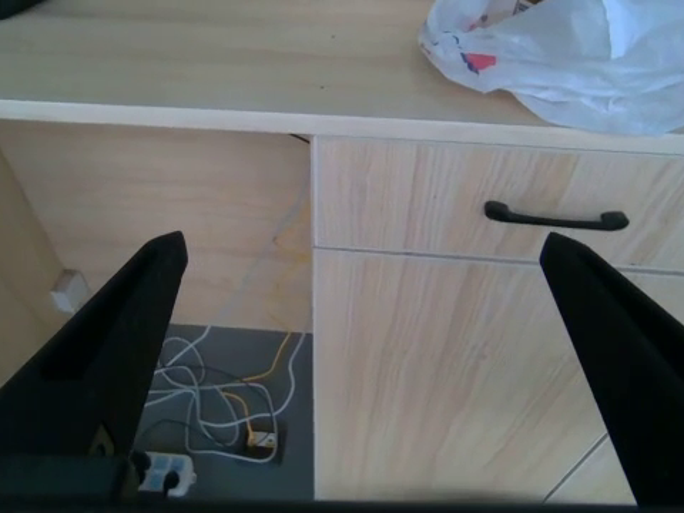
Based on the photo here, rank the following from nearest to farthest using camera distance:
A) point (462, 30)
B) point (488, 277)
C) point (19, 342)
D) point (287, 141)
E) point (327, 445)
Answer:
point (462, 30)
point (488, 277)
point (327, 445)
point (287, 141)
point (19, 342)

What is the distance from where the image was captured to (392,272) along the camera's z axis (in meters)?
0.52

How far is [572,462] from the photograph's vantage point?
31.49 inches

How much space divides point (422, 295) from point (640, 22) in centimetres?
32.0

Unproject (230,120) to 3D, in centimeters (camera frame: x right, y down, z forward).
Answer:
(-9.3, -11.5, 40.0)

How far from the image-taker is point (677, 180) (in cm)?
41.7

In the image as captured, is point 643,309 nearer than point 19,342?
Yes

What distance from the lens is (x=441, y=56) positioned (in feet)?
1.36

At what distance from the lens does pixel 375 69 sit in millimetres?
466

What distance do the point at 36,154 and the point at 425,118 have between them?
0.95 m

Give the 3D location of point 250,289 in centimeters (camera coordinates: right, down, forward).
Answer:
(-24.2, 9.1, 126.2)

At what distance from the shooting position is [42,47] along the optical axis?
49.5 centimetres

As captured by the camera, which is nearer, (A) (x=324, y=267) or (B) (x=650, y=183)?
(B) (x=650, y=183)

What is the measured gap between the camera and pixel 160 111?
400 millimetres

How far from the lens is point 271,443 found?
1150mm

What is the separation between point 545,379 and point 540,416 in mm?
102

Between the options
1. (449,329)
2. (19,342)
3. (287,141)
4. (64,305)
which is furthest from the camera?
(64,305)

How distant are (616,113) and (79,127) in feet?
3.15

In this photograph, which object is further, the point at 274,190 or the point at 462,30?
the point at 274,190

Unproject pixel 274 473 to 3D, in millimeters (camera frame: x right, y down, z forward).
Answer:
(-158, 517, 1111)

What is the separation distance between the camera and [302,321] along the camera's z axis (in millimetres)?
1336

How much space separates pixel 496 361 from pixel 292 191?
23.07 inches

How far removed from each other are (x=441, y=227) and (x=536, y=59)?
0.17 m
